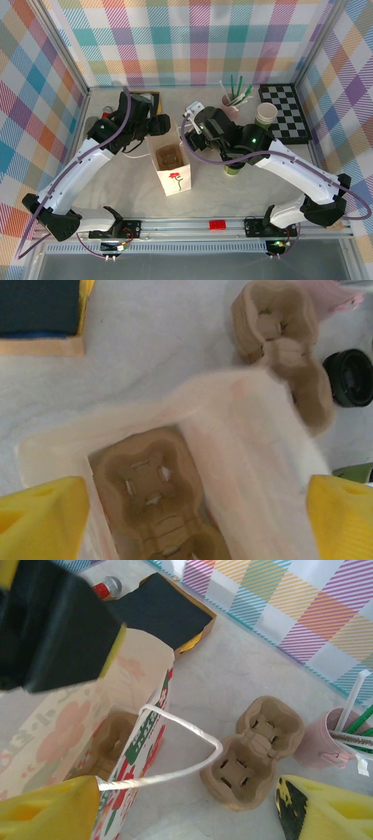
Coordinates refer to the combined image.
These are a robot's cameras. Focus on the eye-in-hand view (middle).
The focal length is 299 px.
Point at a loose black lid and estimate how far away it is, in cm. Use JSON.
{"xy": [350, 378], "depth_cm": 46.9}
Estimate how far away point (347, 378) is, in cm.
46.3
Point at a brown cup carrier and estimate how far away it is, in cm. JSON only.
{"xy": [155, 487], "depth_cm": 35.2}
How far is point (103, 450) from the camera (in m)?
0.33
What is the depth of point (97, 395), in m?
0.38
